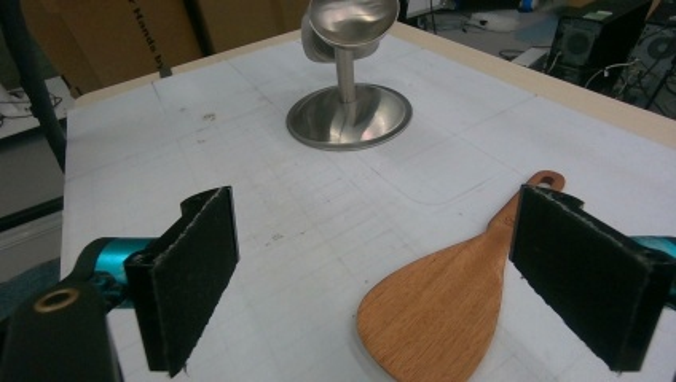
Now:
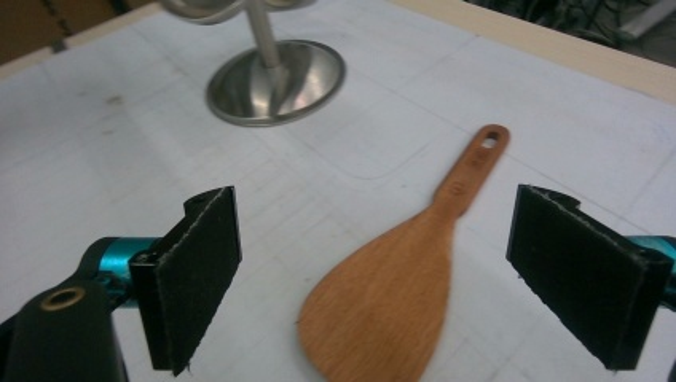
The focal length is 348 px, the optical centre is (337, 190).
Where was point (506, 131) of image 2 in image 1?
[560, 177]
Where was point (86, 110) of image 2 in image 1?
[185, 122]
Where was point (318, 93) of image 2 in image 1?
[385, 128]
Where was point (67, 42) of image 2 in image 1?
[173, 69]
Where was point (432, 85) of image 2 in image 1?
[492, 132]
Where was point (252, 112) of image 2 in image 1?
[326, 137]
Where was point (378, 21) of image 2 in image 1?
[444, 75]
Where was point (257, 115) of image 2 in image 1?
[330, 140]
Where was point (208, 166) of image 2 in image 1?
[284, 177]
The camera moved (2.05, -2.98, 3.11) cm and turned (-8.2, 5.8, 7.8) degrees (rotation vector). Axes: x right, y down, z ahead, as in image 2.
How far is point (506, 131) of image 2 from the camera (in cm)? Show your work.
Same point in image 1: (560, 177)
Lens distortion: small
With the camera's turn undone = (560, 177) rotated by (8.2, -5.8, -7.8) degrees = (510, 102)
Shift in y = 102 - 131 = -29 px
Pixels from centre = 102 - 190 = -88 px
Depth = (focal length * move down - pixels from centre * move ahead) / shift = (348 * (-2.98) - (-88) * 3.11) / (-29) = (-1037.04 - (-273.68)) / (-29) = -763.36 / (-29) = 26.3 cm
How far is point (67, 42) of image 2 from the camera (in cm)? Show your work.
Same point in image 1: (173, 69)
Lens distortion: small
With the camera's turn undone = (173, 69) rotated by (8.2, -5.8, -7.8) degrees = (95, 30)
Shift in x = 95 - 67 = 28 px
Pixels from centre = 95 - 337 = -242 px
Depth = (focal length * move right - pixels from centre * move ahead) / shift = (348 * 2.05 - (-242) * 3.11) / 28 = (713.4 - (-752.62)) / 28 = 1466.02 / 28 = 52.4 cm
